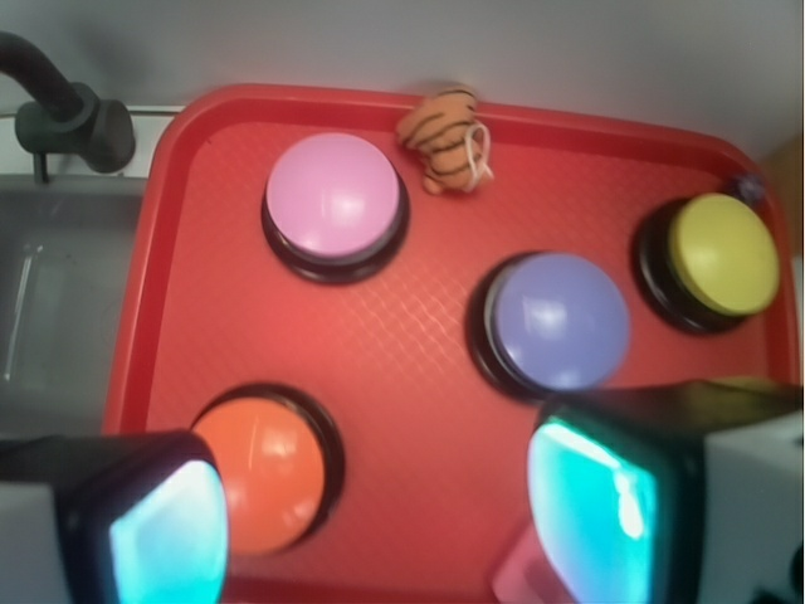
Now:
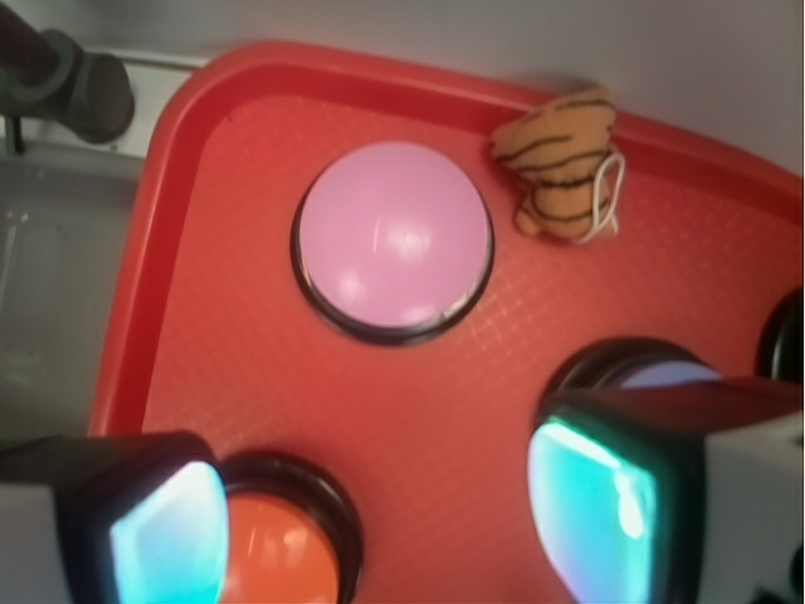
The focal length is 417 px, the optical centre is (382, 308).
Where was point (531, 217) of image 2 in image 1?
[432, 179]
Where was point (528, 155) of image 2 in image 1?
[419, 132]
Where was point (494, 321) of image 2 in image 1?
[420, 258]
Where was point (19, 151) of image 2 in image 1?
[45, 181]
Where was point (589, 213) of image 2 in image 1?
[467, 164]
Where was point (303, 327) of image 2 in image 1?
[277, 281]
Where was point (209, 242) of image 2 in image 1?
[200, 229]
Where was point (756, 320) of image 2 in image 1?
[621, 233]
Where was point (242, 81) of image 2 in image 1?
[216, 114]
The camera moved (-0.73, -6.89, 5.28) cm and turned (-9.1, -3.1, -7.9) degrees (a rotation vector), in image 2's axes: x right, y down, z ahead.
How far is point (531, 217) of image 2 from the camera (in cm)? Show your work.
Same point in image 1: (432, 179)
Lens distortion: small
With the camera's turn undone = (432, 179) rotated by (9.1, 3.1, 7.9) degrees = (482, 111)
Shift in y = 111 − 217 = -106 px
Pixels from centre = 111 − 308 = -197 px
Depth = (focal length × move down − pixels from centre × move ahead) ÷ shift = (417 × (-6.89) − (-197) × 5.28) ÷ (-106) = (-2873.13 − (-1040.16)) ÷ (-106) = -1832.97 ÷ (-106) = 17.3 cm
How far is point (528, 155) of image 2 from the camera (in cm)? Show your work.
Same point in image 1: (419, 132)
Lens distortion: small
With the camera's turn undone = (419, 132) rotated by (9.1, 3.1, 7.9) degrees = (477, 55)
Shift in y = 55 − 155 = -100 px
Pixels from centre = 55 − 308 = -253 px
Depth = (focal length × move down − pixels from centre × move ahead) ÷ shift = (417 × (-6.89) − (-253) × 5.28) ÷ (-100) = (-2873.13 − (-1335.84)) ÷ (-100) = -1537.29 ÷ (-100) = 15.4 cm
